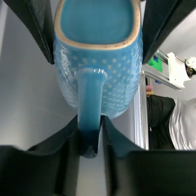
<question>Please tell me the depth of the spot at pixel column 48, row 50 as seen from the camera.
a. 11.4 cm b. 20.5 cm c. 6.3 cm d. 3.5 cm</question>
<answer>a. 11.4 cm</answer>
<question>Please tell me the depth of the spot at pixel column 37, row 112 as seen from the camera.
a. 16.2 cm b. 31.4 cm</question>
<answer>b. 31.4 cm</answer>
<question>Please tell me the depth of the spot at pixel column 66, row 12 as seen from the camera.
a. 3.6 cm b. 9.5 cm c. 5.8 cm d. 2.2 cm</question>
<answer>b. 9.5 cm</answer>
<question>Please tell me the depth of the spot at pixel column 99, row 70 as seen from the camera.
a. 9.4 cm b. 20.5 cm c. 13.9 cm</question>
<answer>a. 9.4 cm</answer>
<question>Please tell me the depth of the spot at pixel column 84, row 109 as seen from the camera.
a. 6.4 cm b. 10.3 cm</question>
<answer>b. 10.3 cm</answer>
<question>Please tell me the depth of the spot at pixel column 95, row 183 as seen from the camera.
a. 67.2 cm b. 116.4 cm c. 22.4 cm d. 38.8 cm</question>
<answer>d. 38.8 cm</answer>
